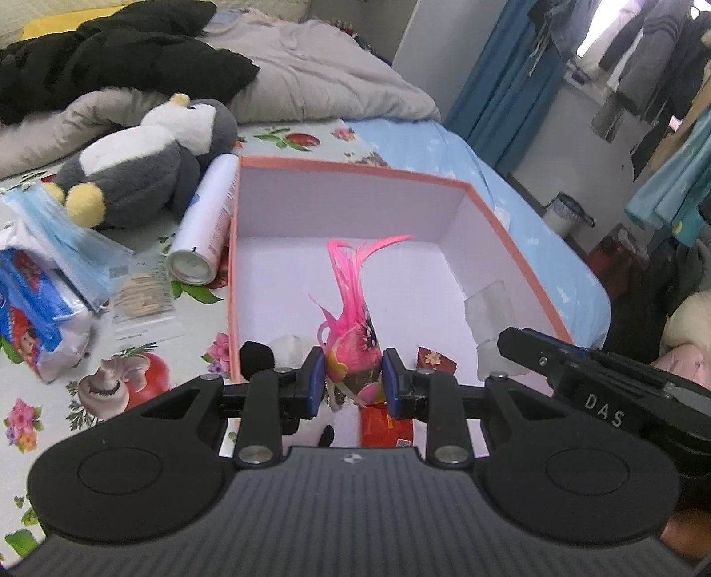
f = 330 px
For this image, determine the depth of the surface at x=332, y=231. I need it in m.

Depth: 0.437 m.

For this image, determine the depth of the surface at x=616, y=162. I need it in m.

Depth: 1.483 m.

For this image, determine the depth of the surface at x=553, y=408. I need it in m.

Depth: 0.074 m.

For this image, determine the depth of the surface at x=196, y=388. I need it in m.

Depth: 0.086 m.

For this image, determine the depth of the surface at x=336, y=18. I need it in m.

Depth: 1.588 m.

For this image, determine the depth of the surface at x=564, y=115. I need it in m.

Depth: 1.690 m.

